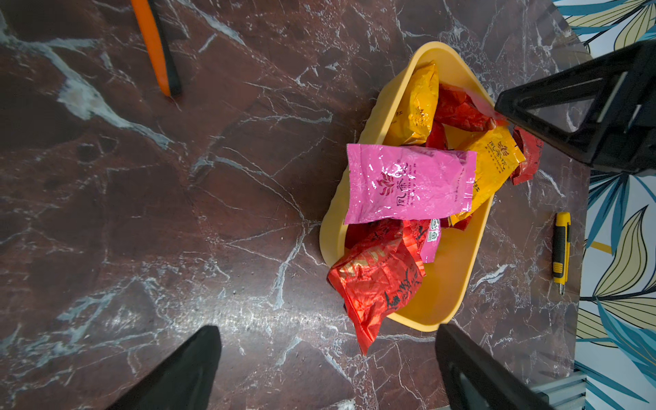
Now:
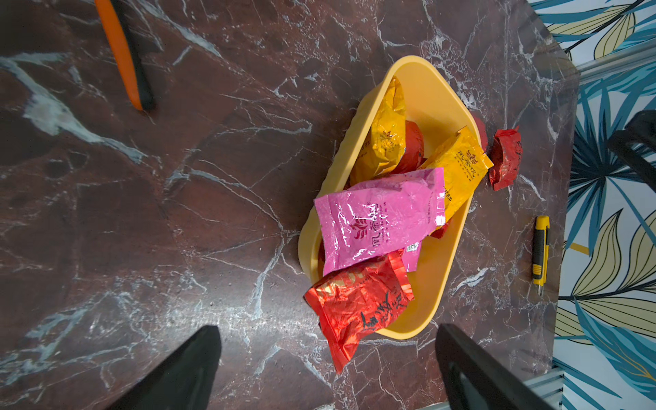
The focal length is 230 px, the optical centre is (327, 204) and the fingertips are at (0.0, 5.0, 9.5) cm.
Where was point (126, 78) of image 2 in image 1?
[156, 64]
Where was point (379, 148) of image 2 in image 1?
[413, 119]
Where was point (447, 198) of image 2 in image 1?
[475, 188]
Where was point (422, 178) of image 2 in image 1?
[454, 154]
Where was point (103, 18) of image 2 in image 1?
[135, 5]
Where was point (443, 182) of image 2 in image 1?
[474, 168]
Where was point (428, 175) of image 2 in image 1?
[460, 155]
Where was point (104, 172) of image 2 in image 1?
[132, 157]
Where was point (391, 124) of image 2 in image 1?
[426, 103]
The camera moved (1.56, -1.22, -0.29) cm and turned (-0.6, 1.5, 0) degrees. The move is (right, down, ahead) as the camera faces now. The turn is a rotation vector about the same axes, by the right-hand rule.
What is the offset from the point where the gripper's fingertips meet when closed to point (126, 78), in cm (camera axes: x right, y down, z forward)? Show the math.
Same point in image 1: (156, 64)
Lens distortion: small
Without the rotation = (156, 64) rotated by (0.6, -1.5, 0) degrees = (145, 58)
Shift in y = 58 − 78 = -20 px
Pixels from centre = 58 − 204 = -146 px
Depth = (focal length × move down − pixels from centre × move ahead) ÷ shift = (230 × (-1.22) − (-146) × (-0.29)) ÷ (-20) = (-280.6 − 42.34) ÷ (-20) = -322.94 ÷ (-20) = 16.1 cm
Right of the camera ≈ -14.1 cm
Down from the camera ≈ -8.3 cm
Offset = (right, down, depth) − fingertips = (-14.1, -8.3, 16.1) − (0.0, 5.0, 9.5) = (-14.1, -13.3, 6.6) cm
If I closed now, would that point be between the fingertips? no
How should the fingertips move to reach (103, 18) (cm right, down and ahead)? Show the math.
Same point in image 1: (135, 5)
Lens distortion: small
Without the rotation = (135, 5) rotated by (0.6, -1.5, 0) degrees = (123, -4)
Shift in y = -4 − 18 = -22 px
Pixels from centre = -4 − 204 = -208 px
Depth = (focal length × move down − pixels from centre × move ahead) ÷ shift = (230 × (-1.22) − (-208) × (-0.29)) ÷ (-22) = (-280.6 − 60.32) ÷ (-22) = -340.92 ÷ (-22) = 15.5 cm
Right of the camera ≈ -15.1 cm
Down from the camera ≈ -11.8 cm
Offset = (right, down, depth) − fingertips = (-15.1, -11.8, 15.5) − (0.0, 5.0, 9.5) = (-15.1, -16.8, 6.0) cm
If I closed now, would that point be between the fingertips? no
